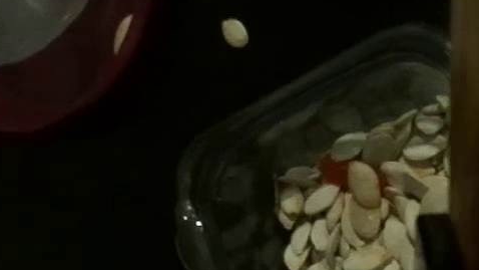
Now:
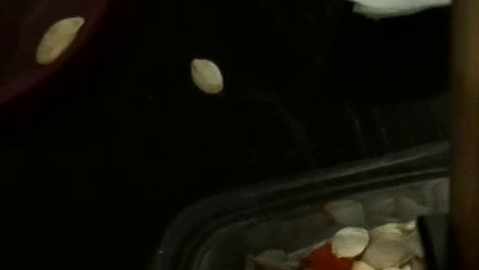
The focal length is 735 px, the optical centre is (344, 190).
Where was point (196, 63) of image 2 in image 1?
[225, 24]
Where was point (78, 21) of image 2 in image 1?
[130, 17]
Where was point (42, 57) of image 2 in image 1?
[117, 52]
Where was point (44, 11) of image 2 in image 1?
[113, 15]
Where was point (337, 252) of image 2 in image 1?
[337, 158]
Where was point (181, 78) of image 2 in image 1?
[217, 38]
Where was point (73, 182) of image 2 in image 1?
[160, 146]
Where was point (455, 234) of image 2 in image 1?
on the gripper
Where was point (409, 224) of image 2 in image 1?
[395, 119]
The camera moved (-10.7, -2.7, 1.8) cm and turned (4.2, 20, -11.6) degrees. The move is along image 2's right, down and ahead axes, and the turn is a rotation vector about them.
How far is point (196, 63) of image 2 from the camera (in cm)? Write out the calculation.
Same point in image 1: (225, 24)
Lens distortion: small
With the camera's turn undone = (225, 24) rotated by (-4.2, -20, 11.6) degrees = (-24, 13)
Shift in x = -24 − 196 = -220 px
Pixels from centre = -24 − 344 = -368 px
Depth = (focal length × move right − pixels from centre × move ahead) / shift = (735 × (-10.7) − (-368) × 1.8) / (-220) = (-7864.5 − (-662.4)) / (-220) = -7202.1 / (-220) = 32.7 cm
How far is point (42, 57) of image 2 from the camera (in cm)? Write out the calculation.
Same point in image 1: (117, 52)
Lens distortion: small
With the camera's turn undone = (117, 52) rotated by (-4.2, -20, 11.6) degrees = (-169, 8)
Shift in x = -169 − 42 = -211 px
Pixels from centre = -169 − 344 = -513 px
Depth = (focal length × move right − pixels from centre × move ahead) / shift = (735 × (-10.7) − (-513) × 1.8) / (-211) = (-7864.5 − (-923.4)) / (-211) = -6941.1 / (-211) = 32.9 cm
